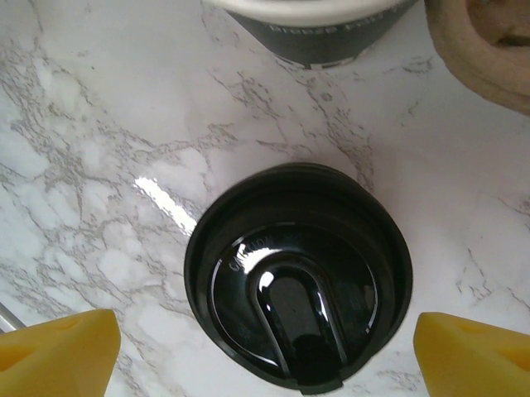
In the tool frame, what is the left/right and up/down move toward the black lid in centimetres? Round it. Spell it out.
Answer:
One centimetre right, then zero centimetres up.
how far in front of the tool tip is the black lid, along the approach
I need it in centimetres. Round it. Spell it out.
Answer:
Two centimetres.
